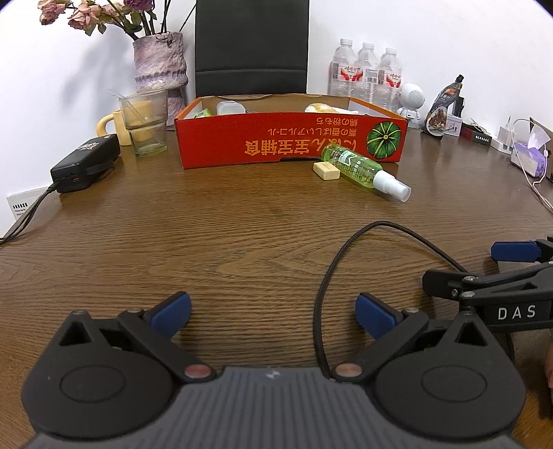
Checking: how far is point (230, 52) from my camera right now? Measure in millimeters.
463 millimeters.
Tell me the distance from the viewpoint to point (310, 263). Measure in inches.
7.4 inches.
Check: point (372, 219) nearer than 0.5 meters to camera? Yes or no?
Yes.
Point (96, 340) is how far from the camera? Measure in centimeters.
6.3 centimeters.
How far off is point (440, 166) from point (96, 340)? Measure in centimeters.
49.3 centimeters.
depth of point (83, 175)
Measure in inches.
11.2 inches.
